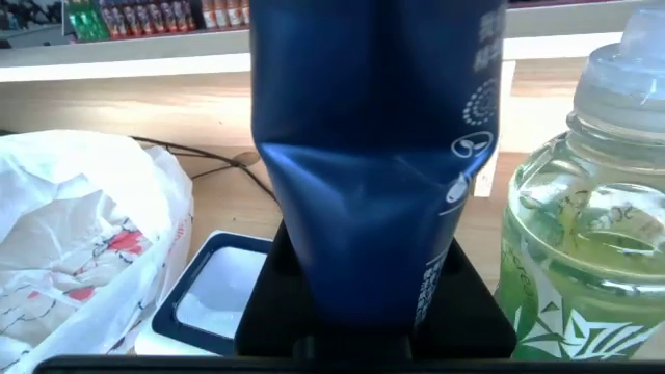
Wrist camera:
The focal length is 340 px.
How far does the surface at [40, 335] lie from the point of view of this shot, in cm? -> I'd say 30.4 centimetres.
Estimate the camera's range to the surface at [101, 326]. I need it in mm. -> Estimated at 264 millimetres.
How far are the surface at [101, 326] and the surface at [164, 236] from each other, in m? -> Around 0.090 metres, point to point.
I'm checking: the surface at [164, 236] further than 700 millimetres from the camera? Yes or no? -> No.
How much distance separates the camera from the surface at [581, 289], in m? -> Roughly 0.125 metres.
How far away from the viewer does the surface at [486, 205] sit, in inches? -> The depth is 14.7 inches.
